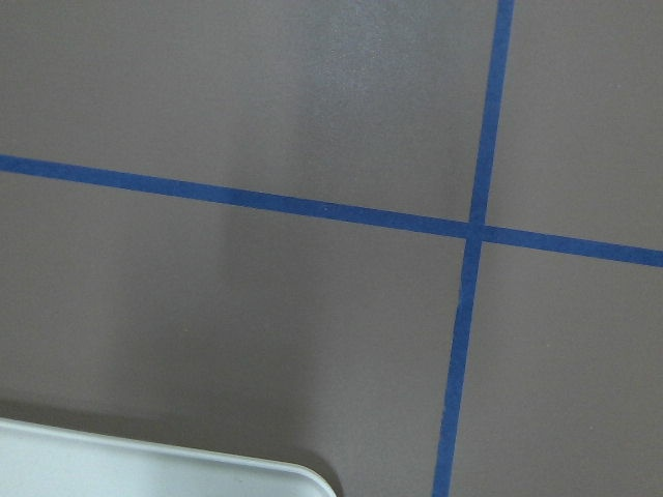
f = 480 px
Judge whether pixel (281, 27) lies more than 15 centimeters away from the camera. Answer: yes
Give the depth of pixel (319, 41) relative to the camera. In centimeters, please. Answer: 29.5
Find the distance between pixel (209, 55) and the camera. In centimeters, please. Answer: 29.4
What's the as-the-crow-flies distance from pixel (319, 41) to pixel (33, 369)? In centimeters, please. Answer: 26.6
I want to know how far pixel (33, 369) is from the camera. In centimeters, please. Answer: 28.9
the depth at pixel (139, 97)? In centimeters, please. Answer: 29.3
